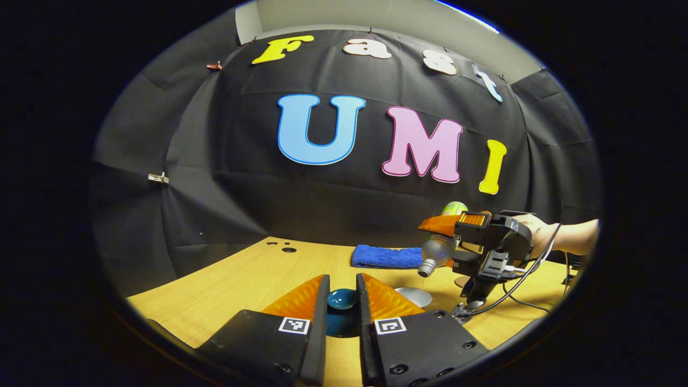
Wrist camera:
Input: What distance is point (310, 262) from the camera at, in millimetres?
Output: approximately 481 millimetres
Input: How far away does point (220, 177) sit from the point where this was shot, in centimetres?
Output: approximately 55.0 centimetres
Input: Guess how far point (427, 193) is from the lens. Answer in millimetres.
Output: approximately 628 millimetres
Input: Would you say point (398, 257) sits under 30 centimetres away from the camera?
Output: no
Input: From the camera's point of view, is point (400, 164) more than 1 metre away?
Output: no
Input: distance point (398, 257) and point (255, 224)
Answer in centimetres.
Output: approximately 57.0 centimetres
